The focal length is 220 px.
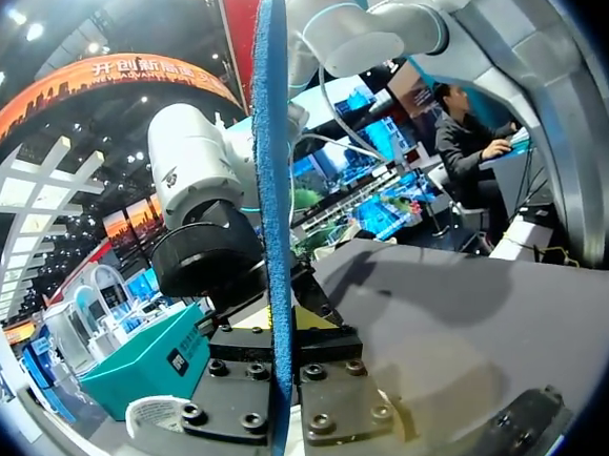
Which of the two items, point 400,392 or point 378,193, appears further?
point 378,193

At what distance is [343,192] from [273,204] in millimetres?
2495

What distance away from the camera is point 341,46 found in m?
0.237

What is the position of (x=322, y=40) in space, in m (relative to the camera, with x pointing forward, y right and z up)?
(0.239, 0.030, 0.274)

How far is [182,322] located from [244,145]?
1.534 ft

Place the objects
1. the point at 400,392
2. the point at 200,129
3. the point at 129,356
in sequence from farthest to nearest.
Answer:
the point at 129,356 → the point at 200,129 → the point at 400,392

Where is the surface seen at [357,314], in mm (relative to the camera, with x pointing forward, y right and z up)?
(390, 100, -163)

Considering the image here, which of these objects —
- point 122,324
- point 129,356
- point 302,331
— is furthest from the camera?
point 122,324

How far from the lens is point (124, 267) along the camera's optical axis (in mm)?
4697

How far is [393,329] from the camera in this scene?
28.8 cm

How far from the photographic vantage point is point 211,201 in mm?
208

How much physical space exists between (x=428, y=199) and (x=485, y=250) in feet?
4.141

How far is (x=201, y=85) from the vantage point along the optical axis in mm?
3487

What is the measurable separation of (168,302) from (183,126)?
5816mm

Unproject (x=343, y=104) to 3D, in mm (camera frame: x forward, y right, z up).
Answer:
(2253, 459, 1414)

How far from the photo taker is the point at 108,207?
15.206 feet

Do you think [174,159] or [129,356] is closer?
[174,159]

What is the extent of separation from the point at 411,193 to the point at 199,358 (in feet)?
8.597

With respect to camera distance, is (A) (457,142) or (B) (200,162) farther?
(A) (457,142)

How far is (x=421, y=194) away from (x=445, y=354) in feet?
8.589

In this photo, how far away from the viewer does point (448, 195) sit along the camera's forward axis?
4.392ft

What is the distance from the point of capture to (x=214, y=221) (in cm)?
18.1

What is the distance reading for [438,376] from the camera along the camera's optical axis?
0.534 ft
